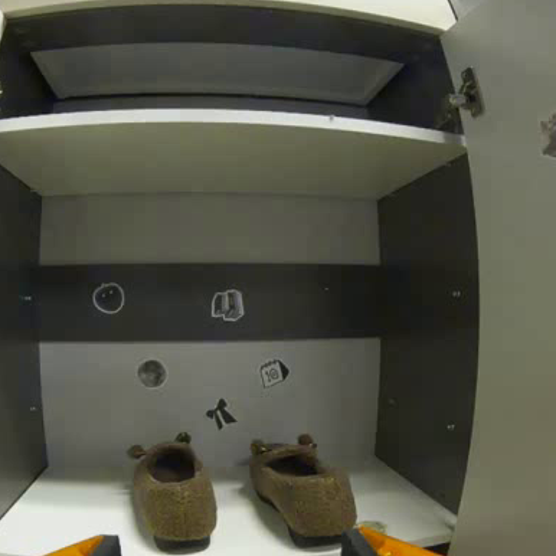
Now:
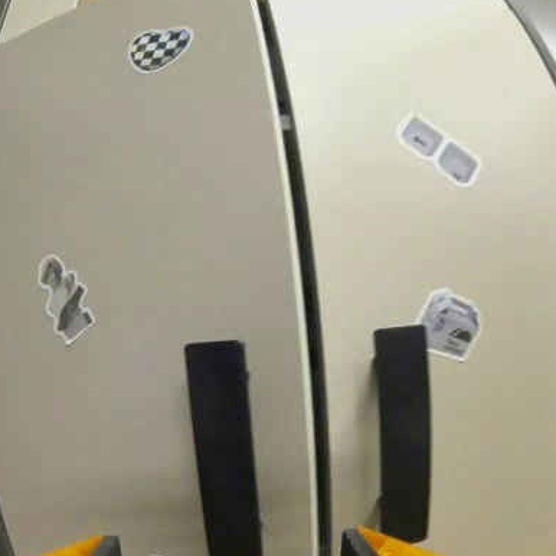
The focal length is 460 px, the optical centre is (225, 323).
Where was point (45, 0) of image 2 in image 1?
out of view
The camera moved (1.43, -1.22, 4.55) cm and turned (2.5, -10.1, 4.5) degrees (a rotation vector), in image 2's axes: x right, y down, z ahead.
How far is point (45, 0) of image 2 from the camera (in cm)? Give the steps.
Same point in image 1: out of view, so can't triangulate
Depth ≈ 34.1 cm
